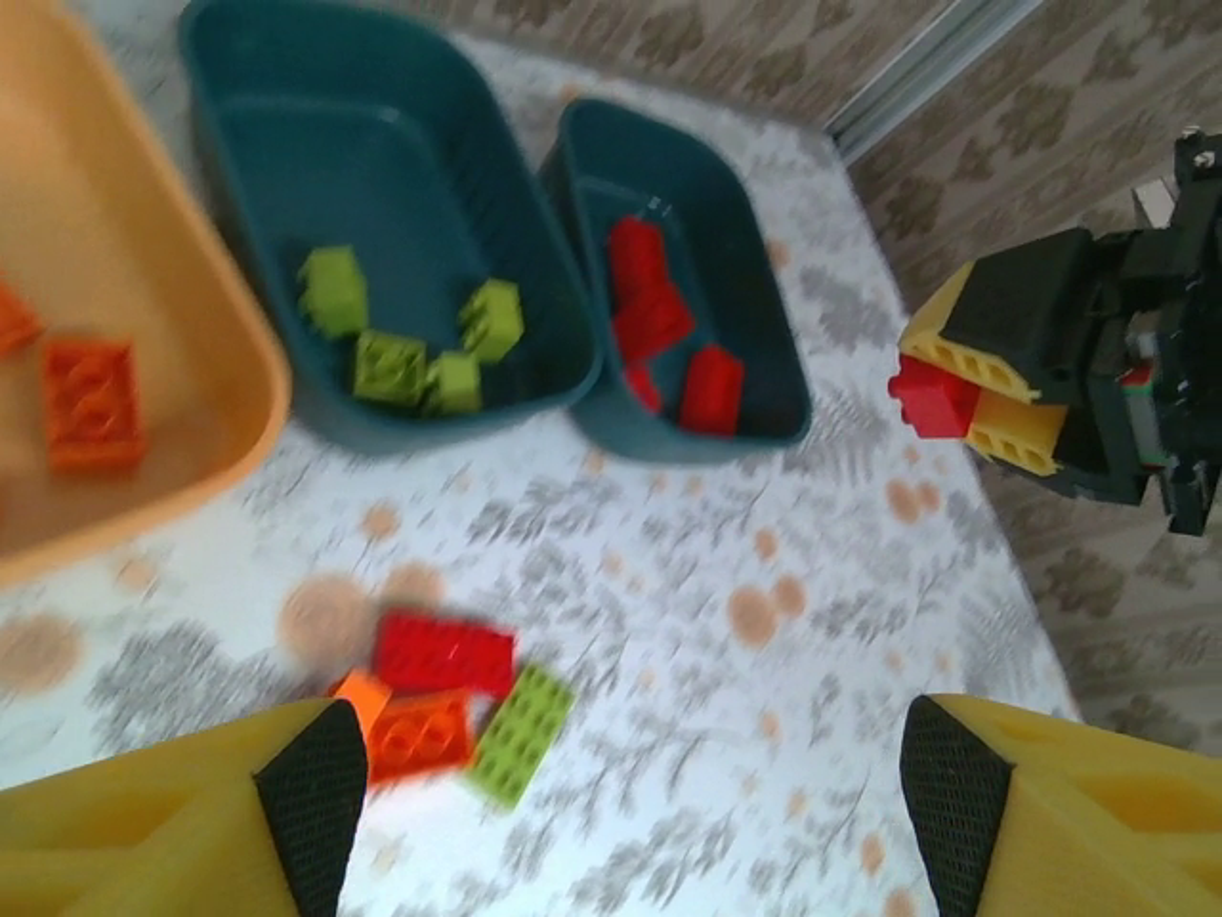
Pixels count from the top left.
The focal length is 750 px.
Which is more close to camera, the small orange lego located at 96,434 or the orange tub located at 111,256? It's the small orange lego.
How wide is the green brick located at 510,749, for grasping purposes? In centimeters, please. Around 3.1 centimeters, I'd say.
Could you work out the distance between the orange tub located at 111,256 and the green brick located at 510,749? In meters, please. It comes to 0.291 meters.
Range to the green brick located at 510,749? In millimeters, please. 347 millimeters from the camera.
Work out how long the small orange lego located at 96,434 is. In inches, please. 2.1 inches end to end.
